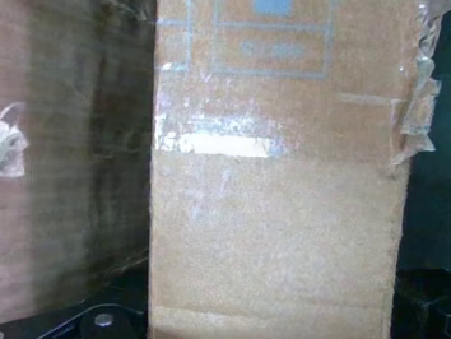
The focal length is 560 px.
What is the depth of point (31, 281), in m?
0.13
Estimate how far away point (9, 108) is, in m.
0.10
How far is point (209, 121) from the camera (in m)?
0.11
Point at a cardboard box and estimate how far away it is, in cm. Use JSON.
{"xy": [305, 3], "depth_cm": 10.4}
